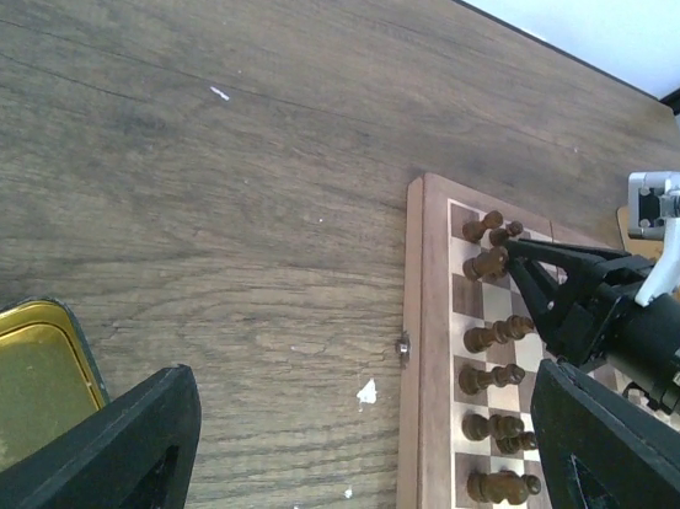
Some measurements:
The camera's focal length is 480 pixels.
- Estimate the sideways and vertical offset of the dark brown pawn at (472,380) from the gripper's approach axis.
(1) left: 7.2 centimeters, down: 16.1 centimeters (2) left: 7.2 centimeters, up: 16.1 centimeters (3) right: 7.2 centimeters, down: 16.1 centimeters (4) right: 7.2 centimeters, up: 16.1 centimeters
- (3) right: 7.2 centimeters, down: 16.1 centimeters
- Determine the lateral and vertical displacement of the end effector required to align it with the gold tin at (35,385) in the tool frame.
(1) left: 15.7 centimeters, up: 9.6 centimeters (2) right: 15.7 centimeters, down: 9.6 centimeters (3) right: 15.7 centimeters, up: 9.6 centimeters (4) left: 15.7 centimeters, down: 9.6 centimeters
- (4) left: 15.7 centimeters, down: 9.6 centimeters
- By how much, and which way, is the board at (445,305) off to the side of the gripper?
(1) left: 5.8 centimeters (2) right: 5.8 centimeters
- (2) right: 5.8 centimeters
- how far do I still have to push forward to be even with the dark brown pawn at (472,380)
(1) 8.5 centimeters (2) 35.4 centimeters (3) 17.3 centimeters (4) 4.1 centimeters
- (3) 17.3 centimeters
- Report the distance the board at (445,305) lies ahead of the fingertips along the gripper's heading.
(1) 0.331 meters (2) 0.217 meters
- (2) 0.217 meters
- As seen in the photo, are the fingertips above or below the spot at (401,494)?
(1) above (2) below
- (1) above
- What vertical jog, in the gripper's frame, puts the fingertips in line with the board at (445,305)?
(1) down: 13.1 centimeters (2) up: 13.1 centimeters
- (1) down: 13.1 centimeters
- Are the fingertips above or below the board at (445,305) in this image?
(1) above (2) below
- (2) below
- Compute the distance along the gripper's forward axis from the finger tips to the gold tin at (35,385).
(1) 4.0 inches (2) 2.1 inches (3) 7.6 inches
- (1) 4.0 inches
